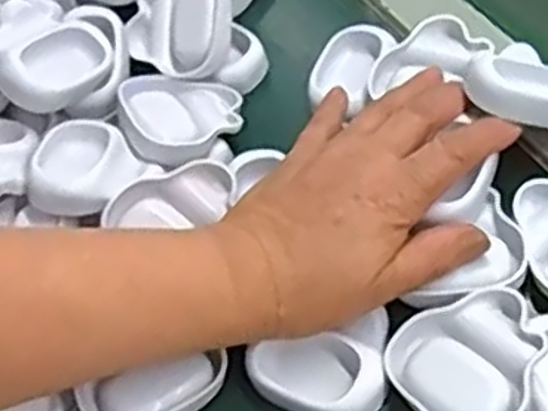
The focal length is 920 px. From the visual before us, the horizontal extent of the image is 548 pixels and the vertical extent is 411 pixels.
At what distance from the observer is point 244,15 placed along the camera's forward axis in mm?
549

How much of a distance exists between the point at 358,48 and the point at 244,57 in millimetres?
63

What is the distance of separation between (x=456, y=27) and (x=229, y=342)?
20.7cm

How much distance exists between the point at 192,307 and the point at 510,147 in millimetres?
164

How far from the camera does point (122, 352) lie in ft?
1.20

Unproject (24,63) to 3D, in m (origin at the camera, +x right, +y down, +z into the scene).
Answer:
(-0.126, -0.073, 0.476)

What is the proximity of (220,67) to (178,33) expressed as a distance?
3.0cm

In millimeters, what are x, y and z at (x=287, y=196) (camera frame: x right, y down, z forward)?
(6, -4, 399)

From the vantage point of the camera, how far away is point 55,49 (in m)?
0.49

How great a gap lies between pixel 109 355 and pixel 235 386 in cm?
6.7

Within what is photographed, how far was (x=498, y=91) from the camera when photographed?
41.0 cm

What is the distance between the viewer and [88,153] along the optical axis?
0.46 m

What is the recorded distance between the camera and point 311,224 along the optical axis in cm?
38.6

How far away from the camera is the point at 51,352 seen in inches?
13.64

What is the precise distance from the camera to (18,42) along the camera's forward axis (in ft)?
1.57

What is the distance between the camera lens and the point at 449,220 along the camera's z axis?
40.1 centimetres

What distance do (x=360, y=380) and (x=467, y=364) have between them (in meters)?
0.04

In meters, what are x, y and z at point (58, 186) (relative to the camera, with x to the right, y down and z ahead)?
(-0.101, -0.010, 0.442)

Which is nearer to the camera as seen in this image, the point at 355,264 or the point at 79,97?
the point at 355,264
